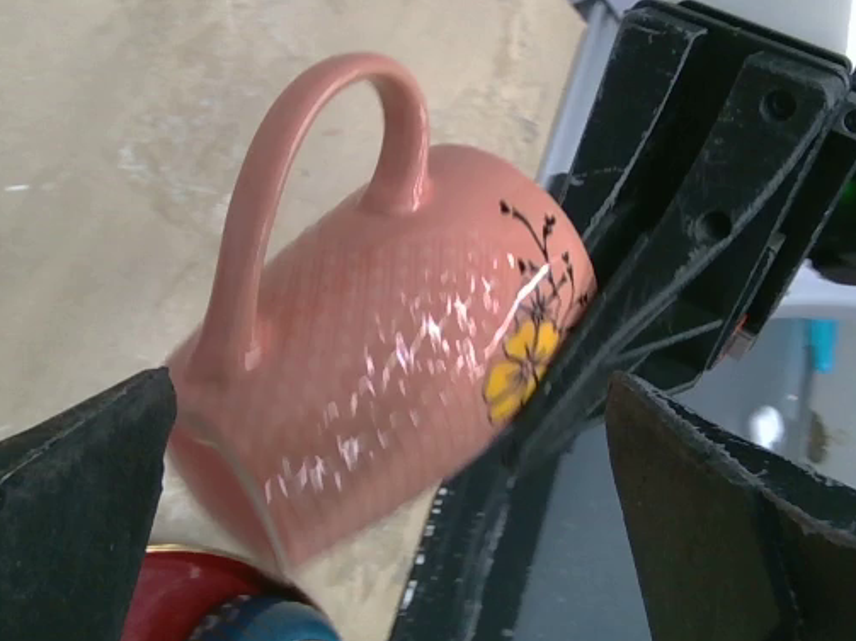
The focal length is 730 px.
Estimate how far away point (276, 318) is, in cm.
16.5
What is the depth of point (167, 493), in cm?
37.9
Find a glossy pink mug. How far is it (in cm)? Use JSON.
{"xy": [359, 364], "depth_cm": 16.3}
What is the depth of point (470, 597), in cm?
51.4
